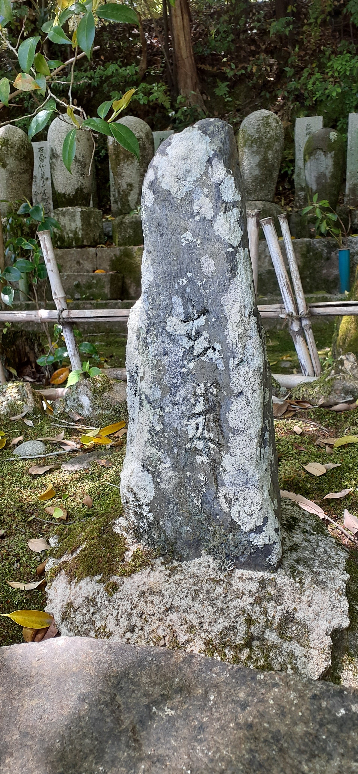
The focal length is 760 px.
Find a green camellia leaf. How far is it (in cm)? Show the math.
Position in the image: (86, 33)
Opposite edges: (87, 13), (87, 58)
Span in the image = 58 − 13 = 45 px
Actual span ≈ 6.9 cm
Distance = focal length × actual span / span in the image = 760 × 6.9 / 45 = 116.5 cm
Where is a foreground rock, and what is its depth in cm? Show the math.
Position in the image: (198, 367)
Opposite edges: (192, 126), (207, 559)
Span in the image = √((207 − 192)² + (559 − 126)²) = 433 px
Actual span ≈ 62.0 cm
Distance = focal length × actual span / span in the image = 760 × 62.0 / 433 = 108.8 cm
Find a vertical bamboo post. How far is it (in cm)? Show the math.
Position in the image: (300, 293)
Opposite edges: (281, 214), (318, 375)
Span in the image = √((318 − 281)² + (375 − 214)²) = 165 px
Actual span ≈ 46.0 cm
Distance = focal length × actual span / span in the image = 760 × 46.0 / 165 = 211.9 cm
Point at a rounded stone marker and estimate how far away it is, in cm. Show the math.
Position in the image: (128, 166)
Opposite edges: (120, 214), (138, 118)
Span in the image = √((138 − 120)² + (214 − 118)²) = 98 px
Actual span ≈ 43.5 cm
Distance = focal length × actual span / span in the image = 760 × 43.5 / 98 = 337.3 cm
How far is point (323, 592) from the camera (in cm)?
106.3
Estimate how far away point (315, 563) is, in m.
1.11
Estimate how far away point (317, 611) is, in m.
1.04
